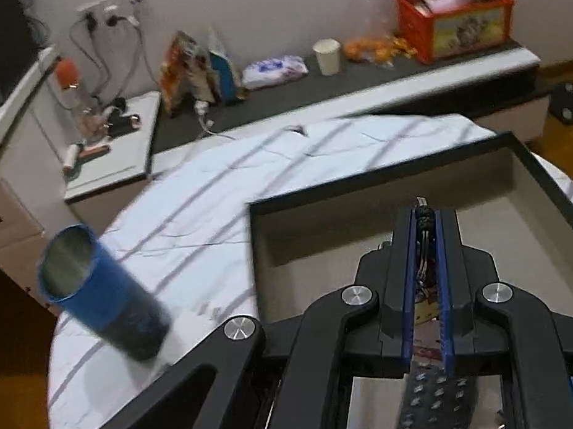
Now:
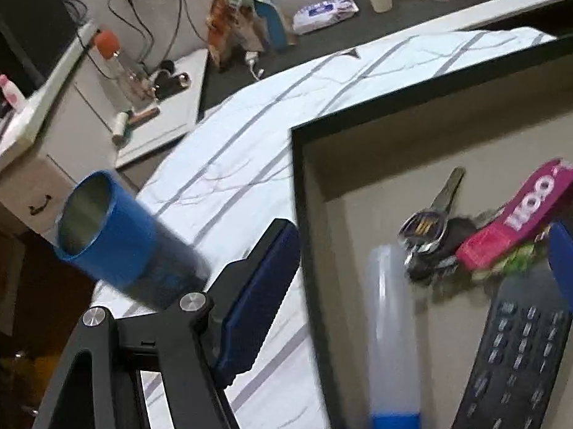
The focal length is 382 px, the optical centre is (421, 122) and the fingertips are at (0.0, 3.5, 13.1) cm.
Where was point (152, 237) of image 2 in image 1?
[125, 288]
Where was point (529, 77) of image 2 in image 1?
[453, 171]
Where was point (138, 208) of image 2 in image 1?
[112, 260]
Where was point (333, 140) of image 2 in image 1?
[282, 214]
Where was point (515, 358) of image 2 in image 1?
[433, 402]
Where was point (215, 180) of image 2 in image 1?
[174, 237]
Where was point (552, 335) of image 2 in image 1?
[463, 383]
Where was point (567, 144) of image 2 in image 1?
[486, 228]
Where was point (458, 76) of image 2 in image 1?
[391, 170]
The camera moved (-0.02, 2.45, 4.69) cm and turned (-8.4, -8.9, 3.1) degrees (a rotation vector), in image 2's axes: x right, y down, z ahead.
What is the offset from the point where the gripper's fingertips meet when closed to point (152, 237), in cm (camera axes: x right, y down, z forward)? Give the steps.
Match in image 1: (125, 288)
Lens distortion: too large to triangulate
Depth by eye: about 19.2 cm
Right of the camera: about -17.3 cm
Down from the camera: about 7.4 cm
From the fingertips = (right, down, depth) - fingertips = (-17.3, 7.4, 19.2) - (0.0, 3.5, 13.1) = (-17.3, 3.9, 6.1) cm
Between the fingers? no
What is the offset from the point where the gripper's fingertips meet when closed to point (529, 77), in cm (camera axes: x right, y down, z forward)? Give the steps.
Match in image 1: (453, 171)
Lens distortion: small
Without the rotation = (453, 171) rotated by (8.4, 8.9, -3.1) degrees = (515, 112)
Parallax in y = 112 - 77 = 35 px
Pixels from centre = 112 - 122 = -10 px
Depth = (focal length * move down - pixels from centre * move ahead) / parallax = (382 * 2.45 - (-10) * 4.69) / 35 = (935.9 - (-46.9)) / 35 = 982.8 / 35 = 28.1 cm
Right of the camera: about 8.2 cm
Down from the camera: about -3.4 cm
From the fingertips = (right, down, depth) - fingertips = (8.2, -3.4, 28.1) - (0.0, 3.5, 13.1) = (8.2, -6.9, 15.0) cm
Between the fingers? no
